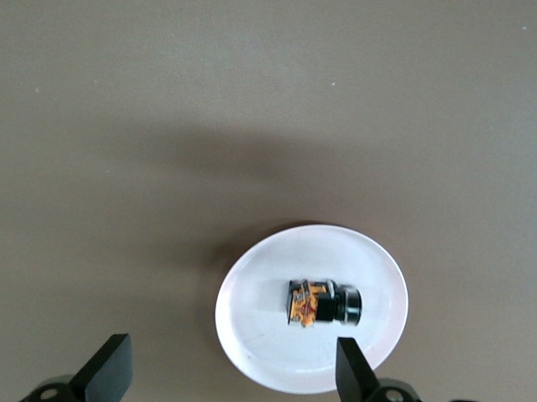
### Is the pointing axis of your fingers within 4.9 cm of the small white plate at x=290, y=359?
No.

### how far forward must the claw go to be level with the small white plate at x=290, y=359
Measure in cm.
19.3 cm.

